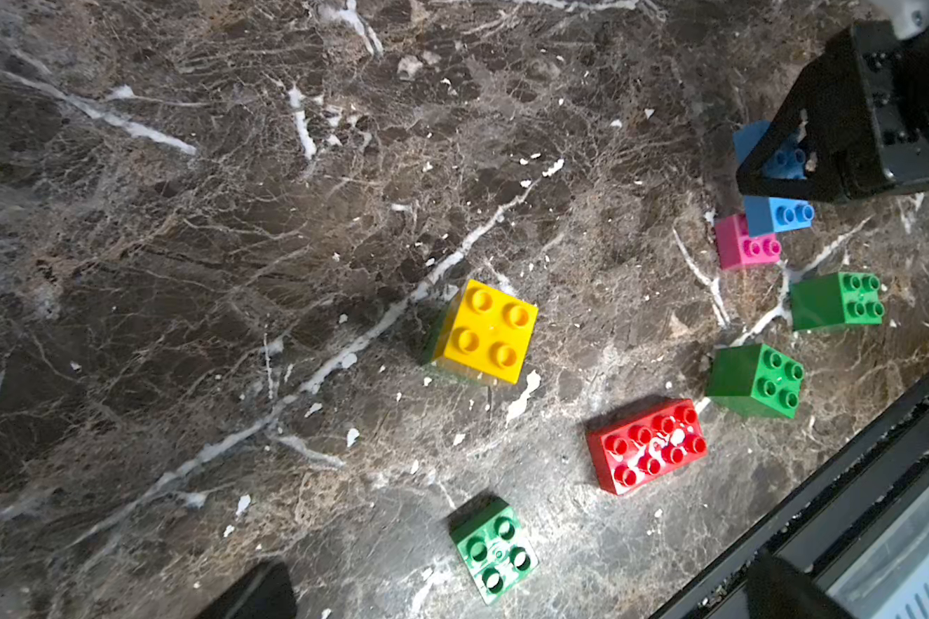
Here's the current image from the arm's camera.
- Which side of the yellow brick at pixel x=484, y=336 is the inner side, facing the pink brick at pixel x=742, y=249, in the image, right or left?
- right
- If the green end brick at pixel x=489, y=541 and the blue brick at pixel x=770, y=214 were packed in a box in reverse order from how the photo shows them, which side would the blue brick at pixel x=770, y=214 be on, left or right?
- left
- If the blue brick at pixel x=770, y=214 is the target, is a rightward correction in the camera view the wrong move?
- no
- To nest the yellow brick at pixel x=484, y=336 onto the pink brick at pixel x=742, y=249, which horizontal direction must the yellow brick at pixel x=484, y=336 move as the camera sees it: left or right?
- right
